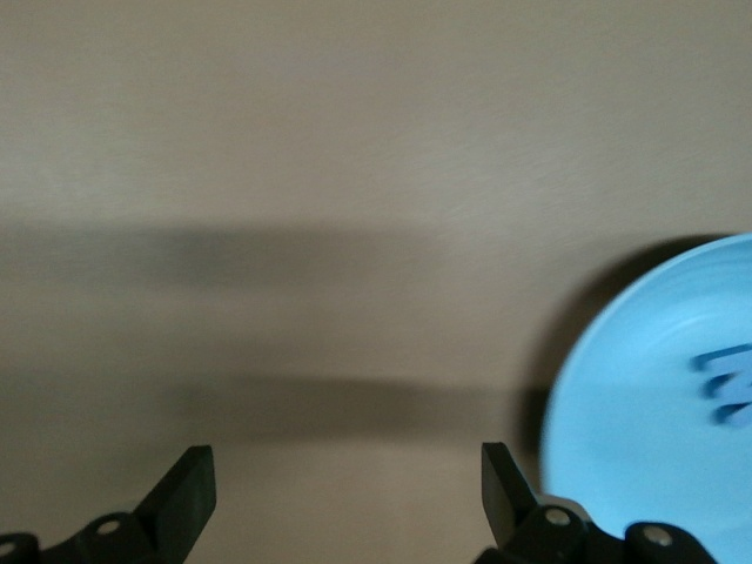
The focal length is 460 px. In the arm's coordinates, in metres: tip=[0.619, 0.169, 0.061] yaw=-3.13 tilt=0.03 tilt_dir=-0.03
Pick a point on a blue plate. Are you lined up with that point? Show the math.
Blue plate: pixel (642, 413)
Where the gripper would land: (359, 388)
Offset right in the picture ≈ 0.140 m
Offset up in the picture ≈ -0.014 m
Picture right, in the arm's axes = (cos(yaw), sin(yaw)) = (cos(-3.13), sin(-3.13)) = (-1.000, -0.012)
Picture up, in the arm's axes = (-sin(yaw), cos(yaw)) = (0.012, -1.000)
Move = offset right × picture right + offset up × picture up = 0.140 × (-1.000, -0.012) + (-0.014) × (0.012, -1.000) = (-0.140, 0.012) m
Goal = tip + move = (0.619, 0.169) + (-0.140, 0.012) = (0.479, 0.181) m
Distance to move = √((-0.140)² + 0.012²) = 0.141 m
Lined up (within 0.02 m)? 0.141 ≥ 0.02, so no
